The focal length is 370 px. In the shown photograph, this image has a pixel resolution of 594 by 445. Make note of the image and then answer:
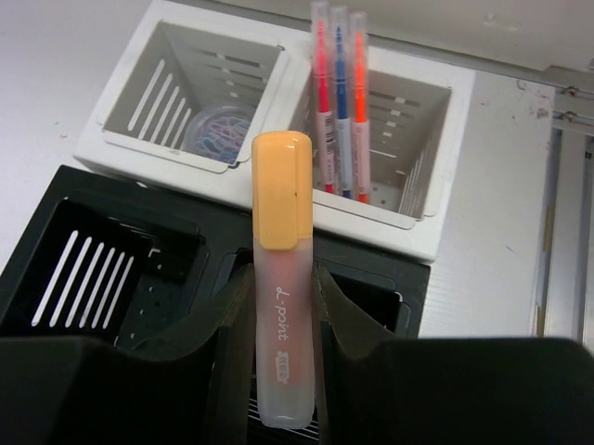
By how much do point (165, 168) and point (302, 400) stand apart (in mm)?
125

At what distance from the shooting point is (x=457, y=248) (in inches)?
11.65

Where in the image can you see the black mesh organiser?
(93, 199)

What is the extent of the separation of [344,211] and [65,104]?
32.1cm

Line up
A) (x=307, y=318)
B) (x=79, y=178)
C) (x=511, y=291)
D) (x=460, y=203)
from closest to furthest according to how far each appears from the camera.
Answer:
(x=307, y=318) < (x=79, y=178) < (x=511, y=291) < (x=460, y=203)

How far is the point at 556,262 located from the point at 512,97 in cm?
15.4

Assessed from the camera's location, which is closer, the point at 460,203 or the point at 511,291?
the point at 511,291

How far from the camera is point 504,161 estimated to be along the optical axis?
31.7cm

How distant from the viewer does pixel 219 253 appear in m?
0.167

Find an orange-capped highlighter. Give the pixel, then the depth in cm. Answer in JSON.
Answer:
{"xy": [282, 195], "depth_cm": 13.6}

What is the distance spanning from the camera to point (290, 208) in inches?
5.38

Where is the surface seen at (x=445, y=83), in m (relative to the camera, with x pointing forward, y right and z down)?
(0.189, 0.076, -0.073)

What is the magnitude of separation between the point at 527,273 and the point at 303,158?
9.70 inches

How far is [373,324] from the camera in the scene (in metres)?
0.087

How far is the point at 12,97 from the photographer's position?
1.151ft

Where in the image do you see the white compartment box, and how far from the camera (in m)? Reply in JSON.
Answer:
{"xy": [139, 153], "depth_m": 0.184}

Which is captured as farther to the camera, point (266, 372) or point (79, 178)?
point (79, 178)

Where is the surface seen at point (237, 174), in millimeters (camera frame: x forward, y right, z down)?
(178, -30, -24)

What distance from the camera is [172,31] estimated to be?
211 mm

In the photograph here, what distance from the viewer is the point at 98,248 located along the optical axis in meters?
0.215
